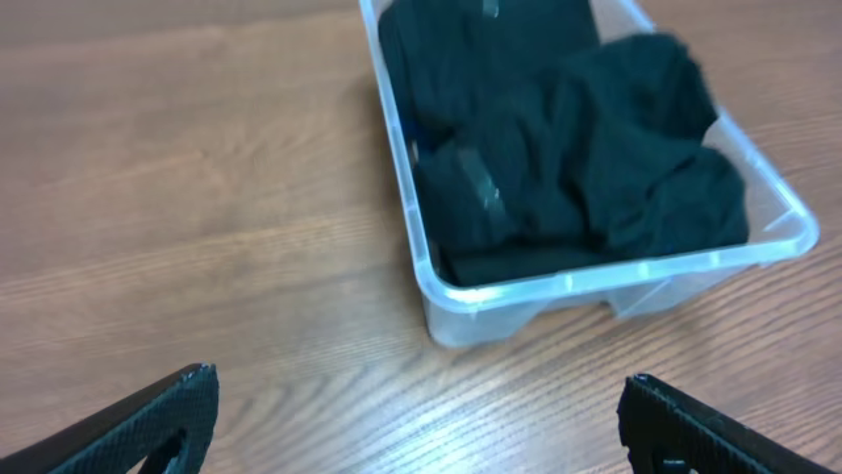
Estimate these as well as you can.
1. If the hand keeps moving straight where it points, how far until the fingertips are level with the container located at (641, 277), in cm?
Close to 15 centimetres.
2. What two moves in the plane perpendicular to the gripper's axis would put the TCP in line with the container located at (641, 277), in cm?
It's 13 centimetres right and 6 centimetres down.
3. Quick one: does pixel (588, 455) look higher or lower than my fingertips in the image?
In the image, pixel (588, 455) appears lower than the fingertips.
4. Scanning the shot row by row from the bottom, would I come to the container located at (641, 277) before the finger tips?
No.
